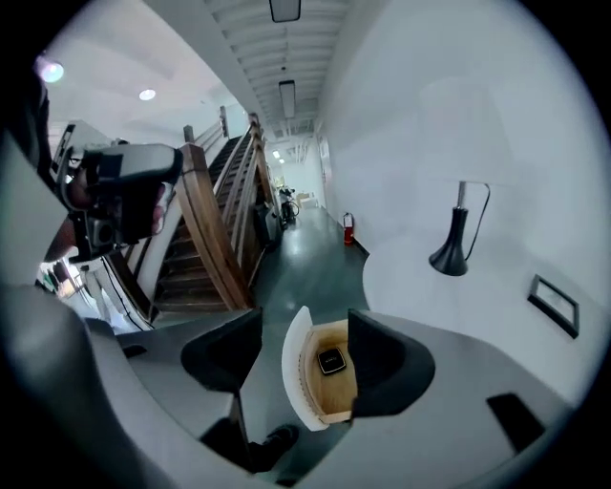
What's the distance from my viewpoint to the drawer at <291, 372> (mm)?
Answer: 197
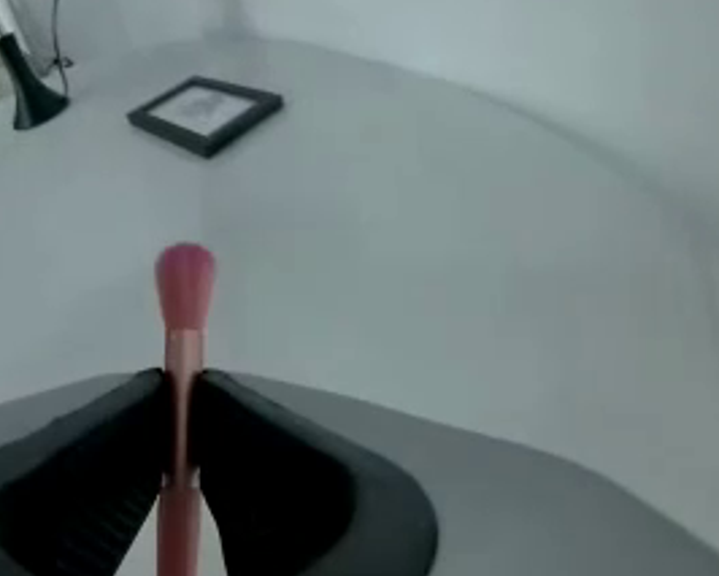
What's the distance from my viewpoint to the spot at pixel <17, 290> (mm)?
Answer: 245
